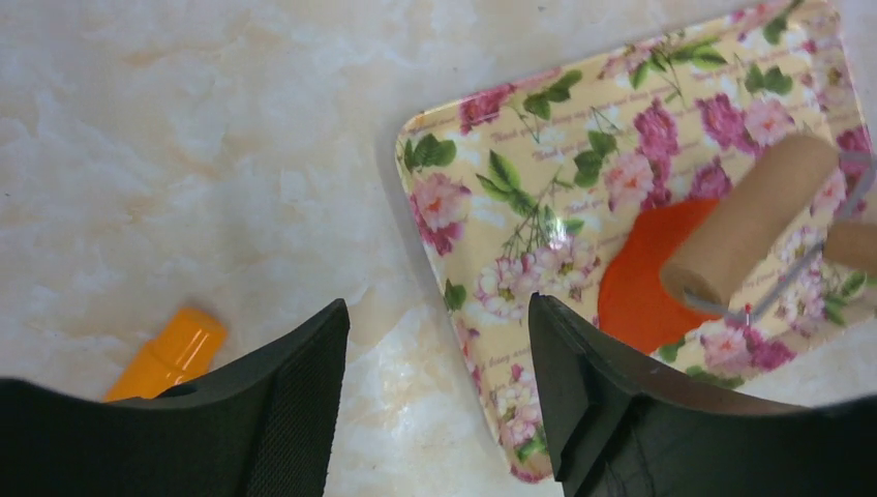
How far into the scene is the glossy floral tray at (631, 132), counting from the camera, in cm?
26.4 cm.
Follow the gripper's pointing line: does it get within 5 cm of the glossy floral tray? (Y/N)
N.
